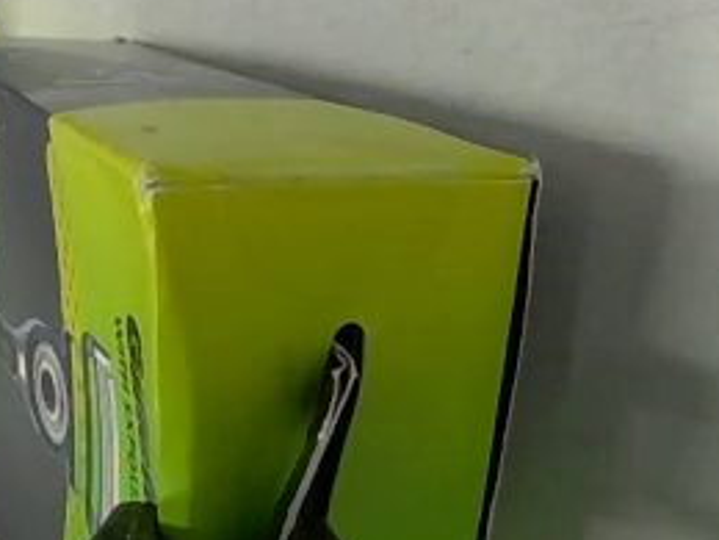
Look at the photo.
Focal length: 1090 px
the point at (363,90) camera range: 21 cm.
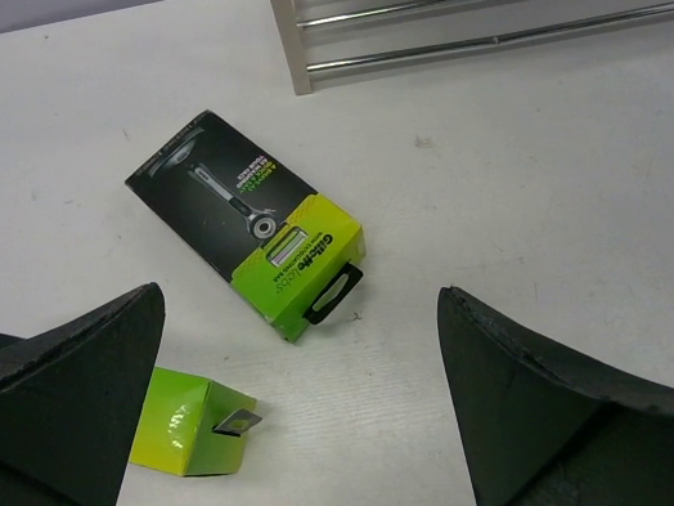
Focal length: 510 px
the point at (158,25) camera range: 55 cm.
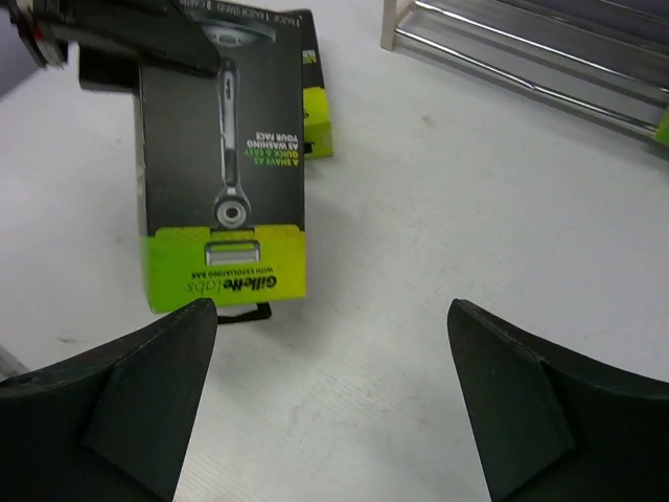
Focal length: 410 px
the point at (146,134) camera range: 22 cm.
